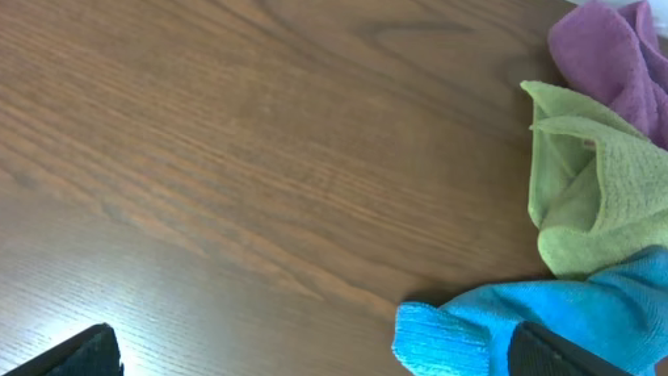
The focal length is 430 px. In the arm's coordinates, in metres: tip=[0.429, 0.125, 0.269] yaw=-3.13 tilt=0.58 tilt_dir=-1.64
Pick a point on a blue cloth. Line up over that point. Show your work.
Blue cloth: pixel (624, 313)
Where the gripper would land: (290, 289)
Error right in the image ≈ 0.256 m
Error up in the image ≈ -0.015 m
Image right, in the arm's axes = (cos(yaw), sin(yaw)) = (cos(-3.13), sin(-3.13)) = (-1.000, -0.012)
Image up, in the arm's axes = (-sin(yaw), cos(yaw)) = (0.012, -1.000)
Move = error right × image right + error up × image up = 0.256 × (-1.000, -0.012) + (-0.015) × (0.012, -1.000) = (-0.256, 0.012) m
Target = tip + move = (0.429, 0.125) + (-0.256, 0.012) = (0.173, 0.137) m
Distance to move = √((-0.256)² + 0.012²) = 0.256 m
Already lined up (within 0.02 m)? 0.256 ≥ 0.02, so no
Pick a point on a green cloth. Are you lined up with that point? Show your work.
Green cloth: pixel (621, 197)
Where the gripper would land: (290, 289)
Error right in the image ≈ 0.234 m
Error up in the image ≈ 0.069 m
Image right, in the arm's axes = (cos(yaw), sin(yaw)) = (cos(-3.13), sin(-3.13)) = (-1.000, -0.012)
Image up, in the arm's axes = (-sin(yaw), cos(yaw)) = (0.012, -1.000)
Move = error right × image right + error up × image up = 0.234 × (-1.000, -0.012) + 0.069 × (0.012, -1.000) = (-0.233, -0.072) m
Target = tip + move = (0.429, 0.125) + (-0.233, -0.072) = (0.196, 0.053) m
Distance to move = √((-0.233)² + (-0.072)²) = 0.244 m
Lined up (within 0.02 m)? 0.244 ≥ 0.02, so no
